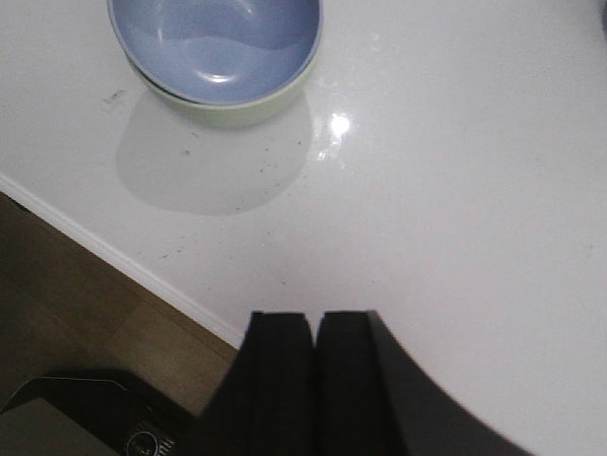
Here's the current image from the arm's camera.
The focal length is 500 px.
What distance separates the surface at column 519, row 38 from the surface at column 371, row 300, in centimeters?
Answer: I get 25.7 centimeters.
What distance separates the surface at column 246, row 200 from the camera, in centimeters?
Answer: It's about 34.9 centimeters away.
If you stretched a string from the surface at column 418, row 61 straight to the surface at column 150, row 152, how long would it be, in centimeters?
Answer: Roughly 22.1 centimeters.
